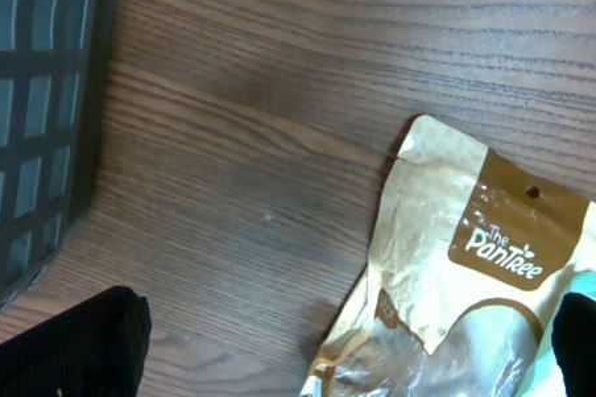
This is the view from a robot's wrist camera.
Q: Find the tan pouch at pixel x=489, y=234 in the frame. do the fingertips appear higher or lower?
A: The fingertips are lower in the frame.
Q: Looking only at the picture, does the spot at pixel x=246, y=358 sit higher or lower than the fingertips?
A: The spot at pixel x=246, y=358 is lower in the picture.
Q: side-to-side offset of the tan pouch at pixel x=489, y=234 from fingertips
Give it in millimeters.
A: Close to 77 mm right.
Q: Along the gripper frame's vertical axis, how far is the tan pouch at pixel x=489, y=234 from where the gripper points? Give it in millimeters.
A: It's 63 mm down.
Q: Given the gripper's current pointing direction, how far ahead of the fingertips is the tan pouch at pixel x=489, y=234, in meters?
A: I'd say 0.116 m.
